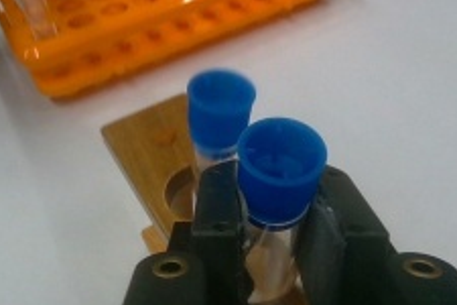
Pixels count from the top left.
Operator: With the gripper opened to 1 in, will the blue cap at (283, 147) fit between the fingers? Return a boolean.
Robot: True
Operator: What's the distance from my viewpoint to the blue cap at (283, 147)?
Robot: The depth is 7.6 cm.
